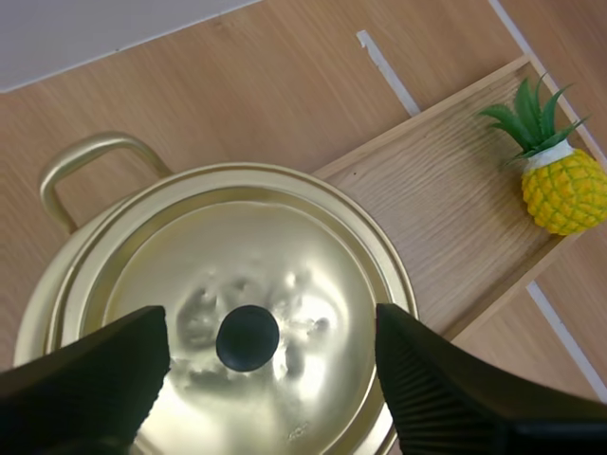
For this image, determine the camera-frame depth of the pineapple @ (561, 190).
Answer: About 275 millimetres.
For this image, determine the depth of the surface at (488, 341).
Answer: About 293 millimetres.
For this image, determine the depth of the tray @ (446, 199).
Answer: About 300 millimetres.
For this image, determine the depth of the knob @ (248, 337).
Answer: About 154 millimetres.
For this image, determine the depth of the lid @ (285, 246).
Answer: About 187 millimetres.
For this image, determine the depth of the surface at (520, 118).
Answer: About 288 millimetres.
